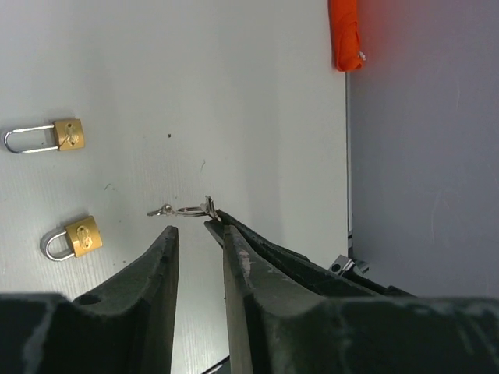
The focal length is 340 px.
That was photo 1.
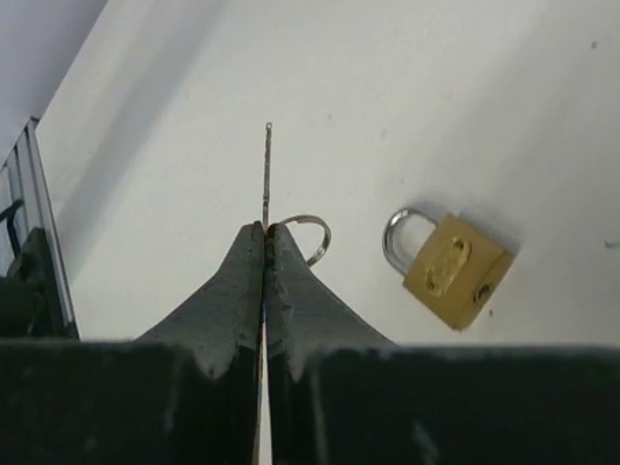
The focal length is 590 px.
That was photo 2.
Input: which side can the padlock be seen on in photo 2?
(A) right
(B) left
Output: (A) right
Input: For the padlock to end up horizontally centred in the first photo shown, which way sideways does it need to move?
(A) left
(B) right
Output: (B) right
